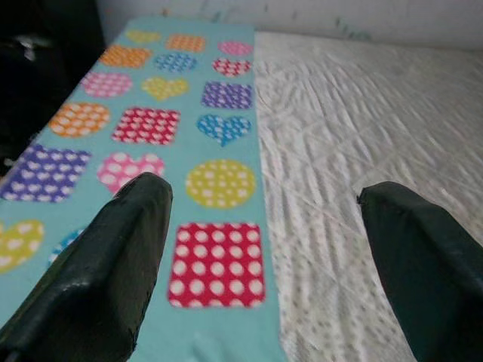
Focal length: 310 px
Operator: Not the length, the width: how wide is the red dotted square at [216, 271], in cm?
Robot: 13.2
